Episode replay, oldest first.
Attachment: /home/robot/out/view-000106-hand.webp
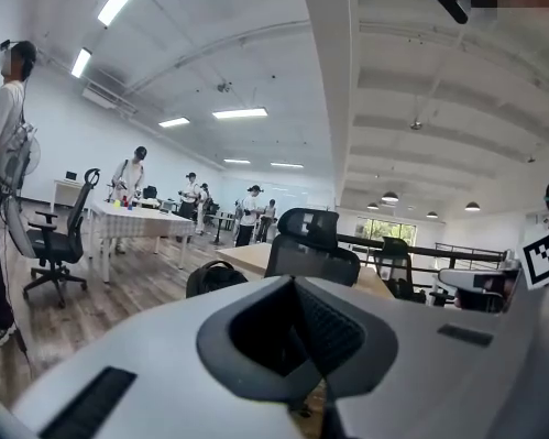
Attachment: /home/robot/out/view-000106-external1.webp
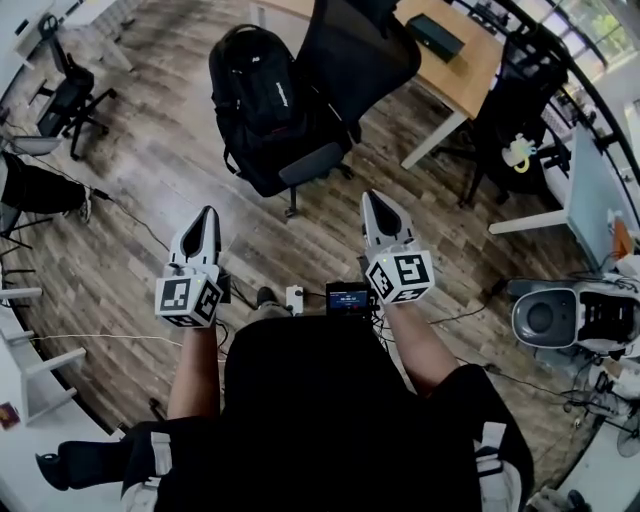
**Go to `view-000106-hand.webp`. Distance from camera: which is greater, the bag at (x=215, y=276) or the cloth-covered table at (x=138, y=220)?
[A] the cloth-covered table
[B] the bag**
A

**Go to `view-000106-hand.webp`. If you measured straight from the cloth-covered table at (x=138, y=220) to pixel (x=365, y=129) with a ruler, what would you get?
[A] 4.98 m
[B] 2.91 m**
A

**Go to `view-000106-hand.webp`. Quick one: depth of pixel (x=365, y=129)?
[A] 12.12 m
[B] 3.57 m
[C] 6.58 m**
B

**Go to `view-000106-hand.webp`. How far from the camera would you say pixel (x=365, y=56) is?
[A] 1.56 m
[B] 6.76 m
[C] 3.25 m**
A

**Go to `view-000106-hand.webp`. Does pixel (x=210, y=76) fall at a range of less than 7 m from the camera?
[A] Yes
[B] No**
A

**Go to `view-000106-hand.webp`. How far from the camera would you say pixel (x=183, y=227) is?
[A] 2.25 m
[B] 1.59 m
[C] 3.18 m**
A

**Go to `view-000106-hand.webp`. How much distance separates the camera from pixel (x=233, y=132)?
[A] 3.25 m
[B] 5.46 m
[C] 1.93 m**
B

